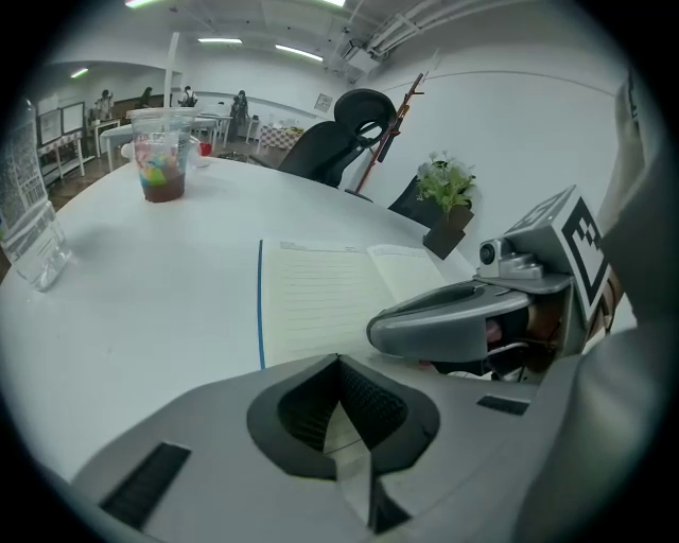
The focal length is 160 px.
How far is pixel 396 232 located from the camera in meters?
0.394

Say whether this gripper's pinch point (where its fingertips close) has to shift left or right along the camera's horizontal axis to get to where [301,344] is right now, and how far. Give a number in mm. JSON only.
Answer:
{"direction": "left", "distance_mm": 37}

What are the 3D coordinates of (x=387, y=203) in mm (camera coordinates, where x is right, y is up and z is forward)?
(497, 679, 1526)

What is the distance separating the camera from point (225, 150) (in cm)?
251.6

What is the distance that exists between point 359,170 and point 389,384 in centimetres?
276.1

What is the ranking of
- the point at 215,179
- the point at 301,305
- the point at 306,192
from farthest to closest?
1. the point at 306,192
2. the point at 215,179
3. the point at 301,305

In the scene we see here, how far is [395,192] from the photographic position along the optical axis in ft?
4.726

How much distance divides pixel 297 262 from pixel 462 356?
0.538 feet

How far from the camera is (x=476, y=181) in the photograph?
0.722m

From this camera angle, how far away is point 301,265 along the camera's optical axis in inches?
6.79

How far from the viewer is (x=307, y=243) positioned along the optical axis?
204 mm

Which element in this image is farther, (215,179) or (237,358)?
(215,179)

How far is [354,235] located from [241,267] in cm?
19.3

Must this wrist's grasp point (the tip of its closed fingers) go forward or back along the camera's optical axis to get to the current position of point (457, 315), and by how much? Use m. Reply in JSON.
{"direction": "back", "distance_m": 0.040}

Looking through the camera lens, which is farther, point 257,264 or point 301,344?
point 257,264

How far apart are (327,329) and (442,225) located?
43.1cm

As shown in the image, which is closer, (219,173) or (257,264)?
(257,264)

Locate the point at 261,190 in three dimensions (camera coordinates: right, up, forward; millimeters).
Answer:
(-143, 145, 258)

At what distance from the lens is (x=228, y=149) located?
103.07 inches

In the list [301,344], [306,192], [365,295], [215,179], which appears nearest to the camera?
[301,344]

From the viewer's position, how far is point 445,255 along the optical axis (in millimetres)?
409

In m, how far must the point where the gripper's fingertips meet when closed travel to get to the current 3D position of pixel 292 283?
0.077

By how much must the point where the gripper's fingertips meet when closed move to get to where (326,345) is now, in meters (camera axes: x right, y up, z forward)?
(-0.019, -0.009, 0.012)

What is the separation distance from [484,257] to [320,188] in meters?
0.393

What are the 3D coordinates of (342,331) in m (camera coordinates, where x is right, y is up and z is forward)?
(0.003, -0.056, 0.137)

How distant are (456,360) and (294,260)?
0.166m

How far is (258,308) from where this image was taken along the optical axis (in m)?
0.119
